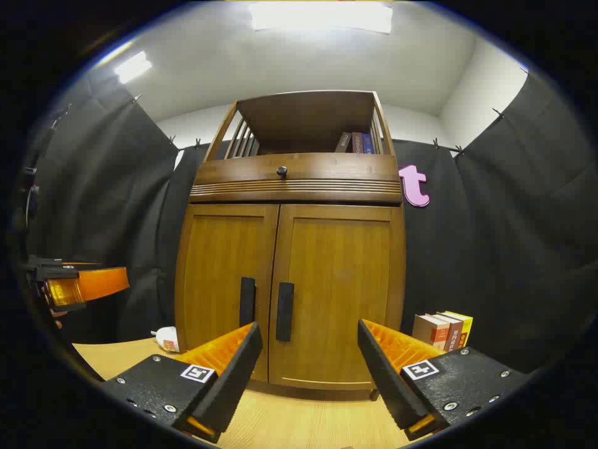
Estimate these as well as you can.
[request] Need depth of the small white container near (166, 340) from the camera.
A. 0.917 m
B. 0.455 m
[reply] B
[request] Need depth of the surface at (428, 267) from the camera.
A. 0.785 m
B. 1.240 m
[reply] A
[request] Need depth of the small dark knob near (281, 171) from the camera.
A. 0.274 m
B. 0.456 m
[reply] B
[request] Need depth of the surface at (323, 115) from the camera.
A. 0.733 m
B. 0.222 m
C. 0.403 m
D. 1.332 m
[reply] A
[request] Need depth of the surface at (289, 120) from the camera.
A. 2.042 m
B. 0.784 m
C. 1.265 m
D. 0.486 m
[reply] B
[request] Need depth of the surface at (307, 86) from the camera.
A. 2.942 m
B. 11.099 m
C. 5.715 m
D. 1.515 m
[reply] D
